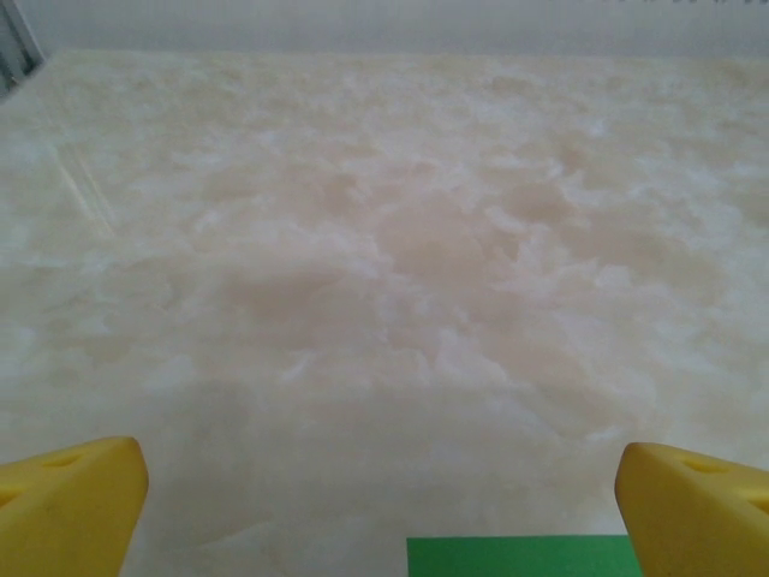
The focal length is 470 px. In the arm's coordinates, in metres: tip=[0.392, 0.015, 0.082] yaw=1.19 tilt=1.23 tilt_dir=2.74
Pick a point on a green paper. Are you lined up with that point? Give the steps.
Green paper: at (591, 555)
Where the gripper would land if lowered straight down: (370, 563)
Error right in the picture ≈ 0.069 m
Error up in the picture ≈ 0.003 m
Picture right, in the arm's axes = (cos(yaw), sin(yaw)) = (cos(1.19), sin(1.19)) = (0.372, 0.928)
Picture up, in the arm's axes = (-sin(yaw), cos(yaw)) = (-0.928, 0.372)
Move = error right * picture right + error up * picture up = 0.069 * (0.372, 0.928) + 0.003 * (-0.928, 0.372) = (0.023, 0.065) m
Target = tip + move = (0.392, 0.015) + (0.023, 0.065) = (0.415, 0.080) m
Length of the move = sqrt(0.023^2 + 0.065^2) = 0.069 m
Lined up (within 0.02 m)? 0.069 >= 0.02, so no
